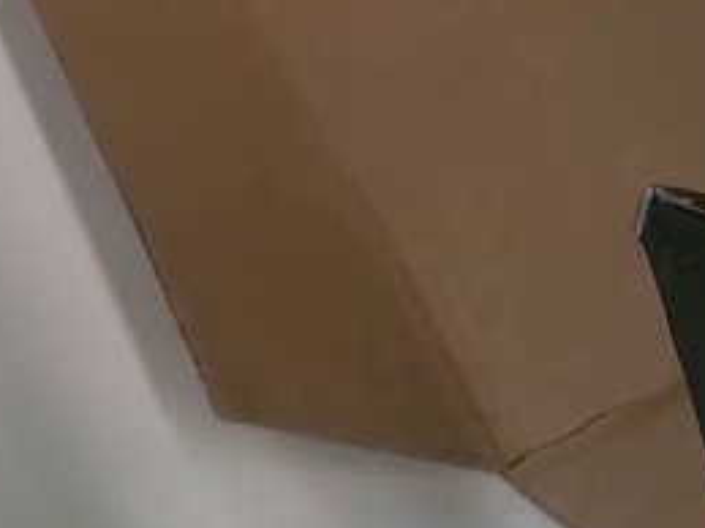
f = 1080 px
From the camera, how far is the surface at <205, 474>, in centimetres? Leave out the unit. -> 15.3
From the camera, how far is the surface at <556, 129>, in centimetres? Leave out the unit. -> 17.1
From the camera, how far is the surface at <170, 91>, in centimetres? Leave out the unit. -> 16.6
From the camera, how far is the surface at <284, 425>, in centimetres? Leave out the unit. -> 15.2
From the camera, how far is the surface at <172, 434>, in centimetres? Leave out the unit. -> 15.4
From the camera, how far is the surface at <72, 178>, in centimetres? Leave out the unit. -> 16.4
